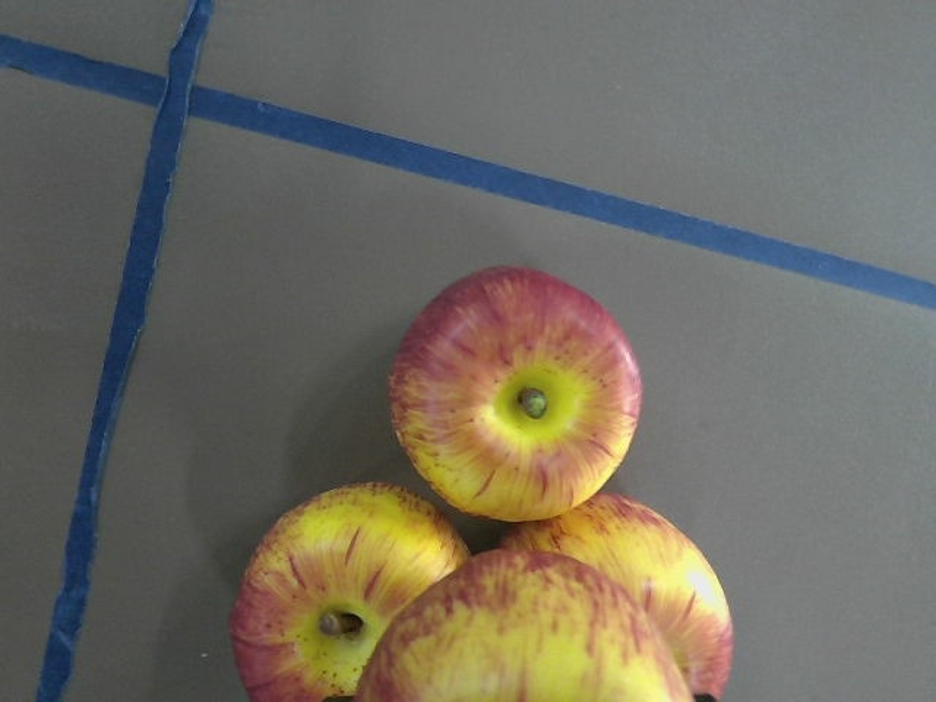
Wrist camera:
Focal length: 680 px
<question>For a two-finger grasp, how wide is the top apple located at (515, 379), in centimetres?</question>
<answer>Probably around 6.5 cm.</answer>
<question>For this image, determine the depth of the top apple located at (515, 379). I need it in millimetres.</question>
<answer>The top apple located at (515, 379) sits about 174 mm away.</answer>
